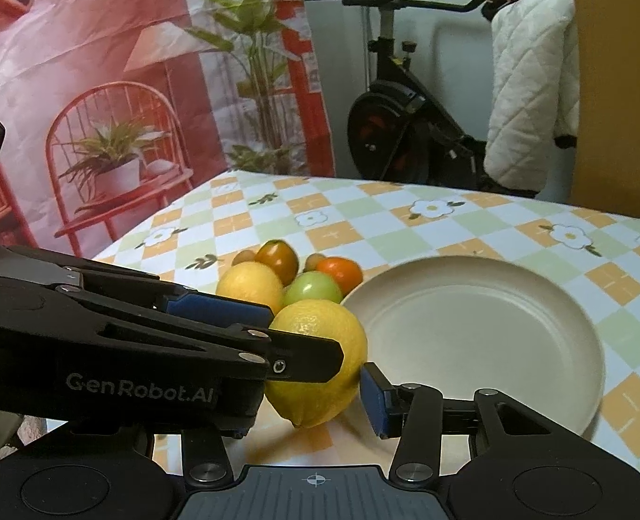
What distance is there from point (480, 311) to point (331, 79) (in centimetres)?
148.0

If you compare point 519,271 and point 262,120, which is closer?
point 519,271

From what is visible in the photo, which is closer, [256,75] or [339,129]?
[256,75]

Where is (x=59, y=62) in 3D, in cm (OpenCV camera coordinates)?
(-68.5, -55.0, 63.2)

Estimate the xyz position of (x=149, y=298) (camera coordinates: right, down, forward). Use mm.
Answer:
(-78, 16, 146)

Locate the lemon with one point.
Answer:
(324, 331)

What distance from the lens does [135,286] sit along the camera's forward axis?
14.0 centimetres

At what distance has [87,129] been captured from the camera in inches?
30.09

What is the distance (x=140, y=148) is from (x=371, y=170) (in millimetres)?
927

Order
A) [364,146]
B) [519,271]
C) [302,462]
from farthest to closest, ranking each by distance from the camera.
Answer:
[364,146], [519,271], [302,462]

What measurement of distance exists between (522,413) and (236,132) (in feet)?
3.586

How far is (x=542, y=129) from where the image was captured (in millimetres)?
609

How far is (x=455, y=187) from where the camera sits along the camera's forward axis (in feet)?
3.754

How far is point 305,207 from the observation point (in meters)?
0.483

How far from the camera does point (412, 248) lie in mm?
356

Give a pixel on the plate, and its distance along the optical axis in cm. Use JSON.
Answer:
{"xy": [493, 326], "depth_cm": 23.8}

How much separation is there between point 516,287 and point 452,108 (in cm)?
127.2

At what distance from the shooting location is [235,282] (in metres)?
0.263

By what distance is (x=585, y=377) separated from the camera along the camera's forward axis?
167 millimetres
